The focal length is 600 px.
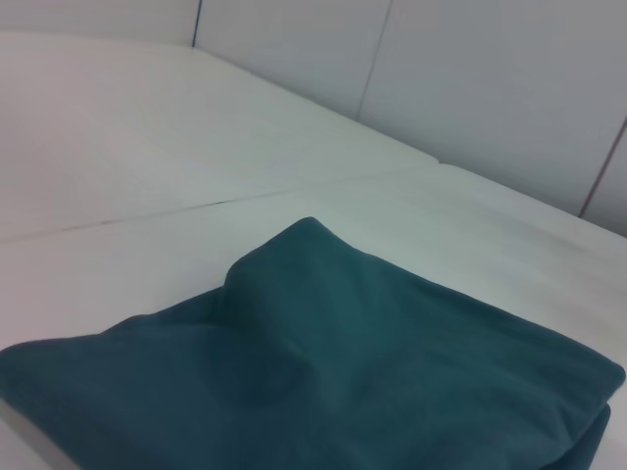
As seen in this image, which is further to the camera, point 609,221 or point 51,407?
point 609,221

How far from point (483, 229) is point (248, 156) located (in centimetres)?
27.7

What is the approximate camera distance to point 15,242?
395 mm

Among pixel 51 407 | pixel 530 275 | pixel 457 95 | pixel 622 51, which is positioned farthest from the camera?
pixel 457 95

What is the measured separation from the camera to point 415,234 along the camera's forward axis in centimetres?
59.7

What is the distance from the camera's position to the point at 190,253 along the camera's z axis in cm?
44.1

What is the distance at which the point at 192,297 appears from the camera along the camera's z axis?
1.274ft

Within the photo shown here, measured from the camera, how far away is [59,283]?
1.198 feet

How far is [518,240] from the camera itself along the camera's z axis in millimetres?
663

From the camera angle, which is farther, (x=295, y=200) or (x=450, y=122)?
(x=450, y=122)

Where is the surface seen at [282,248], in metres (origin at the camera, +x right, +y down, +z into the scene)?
(-0.015, 0.006, 0.365)

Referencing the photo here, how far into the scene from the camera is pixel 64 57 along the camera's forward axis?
2.787 ft

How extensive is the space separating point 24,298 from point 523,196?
68.6 centimetres

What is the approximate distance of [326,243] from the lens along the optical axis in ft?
1.247

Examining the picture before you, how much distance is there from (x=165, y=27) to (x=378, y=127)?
1.485ft

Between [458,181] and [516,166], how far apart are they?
0.375 ft

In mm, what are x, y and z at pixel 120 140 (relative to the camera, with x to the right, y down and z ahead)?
(-193, -102, 621)

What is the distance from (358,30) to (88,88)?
0.452 meters

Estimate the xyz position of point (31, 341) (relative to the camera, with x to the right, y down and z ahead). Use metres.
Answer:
(-0.143, 0.053, 0.312)

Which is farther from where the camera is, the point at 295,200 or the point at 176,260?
the point at 295,200

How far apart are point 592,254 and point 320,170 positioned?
0.324m

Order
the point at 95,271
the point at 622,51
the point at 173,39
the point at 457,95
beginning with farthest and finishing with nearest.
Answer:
the point at 173,39 → the point at 457,95 → the point at 622,51 → the point at 95,271

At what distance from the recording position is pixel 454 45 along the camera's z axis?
89.2cm
